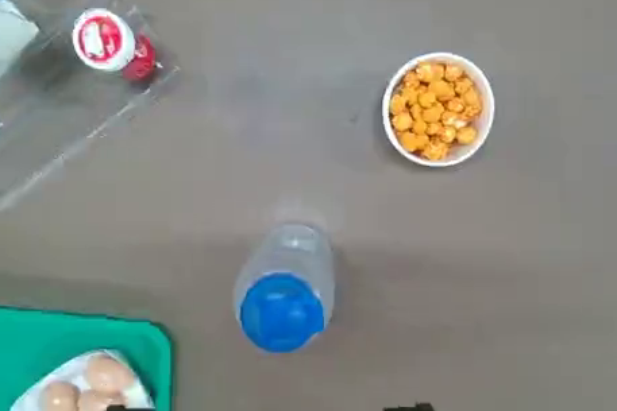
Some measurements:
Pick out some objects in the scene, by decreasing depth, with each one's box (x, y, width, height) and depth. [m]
brown egg: [85, 354, 51, 39], 0.660 m
white bowl: [382, 53, 112, 114], 0.569 m
small red white bottle: [72, 8, 85, 73], 0.502 m
clear bottle with blue cap: [234, 224, 101, 129], 0.408 m

